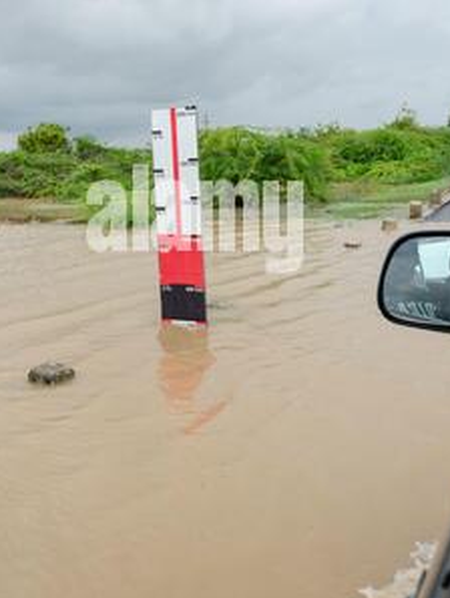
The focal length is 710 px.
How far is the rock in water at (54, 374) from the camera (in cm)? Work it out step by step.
Endpoints: (27, 374), (75, 374)
Real size ≈ 29.2 cm
Size in the image = 75 − 27 = 48 px
Depth = focal length × real size ÷ size in the image = 710 × 29.2 ÷ 48 = 431.9 cm
